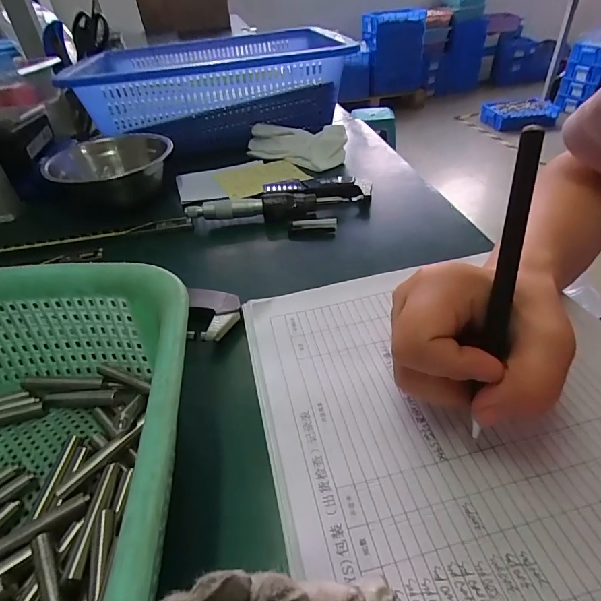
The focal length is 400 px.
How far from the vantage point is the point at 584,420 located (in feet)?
0.650

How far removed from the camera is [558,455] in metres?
0.186

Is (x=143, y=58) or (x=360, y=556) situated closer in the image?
(x=360, y=556)

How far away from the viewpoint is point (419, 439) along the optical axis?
0.651ft

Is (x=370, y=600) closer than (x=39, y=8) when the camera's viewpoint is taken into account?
Yes

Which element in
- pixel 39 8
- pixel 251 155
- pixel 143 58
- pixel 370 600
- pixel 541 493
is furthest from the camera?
pixel 39 8

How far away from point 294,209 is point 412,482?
0.859ft

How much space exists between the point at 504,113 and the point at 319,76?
2375 millimetres

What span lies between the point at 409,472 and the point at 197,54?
0.640m

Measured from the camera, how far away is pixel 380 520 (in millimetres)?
172

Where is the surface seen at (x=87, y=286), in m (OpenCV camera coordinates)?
(-0.108, -0.007, 0.202)

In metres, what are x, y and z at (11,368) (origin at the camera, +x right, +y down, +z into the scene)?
(-0.167, 0.039, 0.230)

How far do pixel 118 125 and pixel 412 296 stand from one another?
1.428ft

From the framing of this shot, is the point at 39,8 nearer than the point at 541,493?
No

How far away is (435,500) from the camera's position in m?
0.175

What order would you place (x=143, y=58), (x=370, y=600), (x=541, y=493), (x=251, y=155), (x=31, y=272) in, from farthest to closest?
1. (x=143, y=58)
2. (x=251, y=155)
3. (x=31, y=272)
4. (x=541, y=493)
5. (x=370, y=600)

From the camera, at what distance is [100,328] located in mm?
219

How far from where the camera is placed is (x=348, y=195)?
1.251ft

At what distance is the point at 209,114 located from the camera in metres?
0.471

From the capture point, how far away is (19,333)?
8.62 inches

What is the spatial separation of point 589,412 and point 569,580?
0.276ft

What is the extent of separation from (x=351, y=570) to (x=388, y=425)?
6.9 cm

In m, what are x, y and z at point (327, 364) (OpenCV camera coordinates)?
(0.016, 0.039, 0.240)
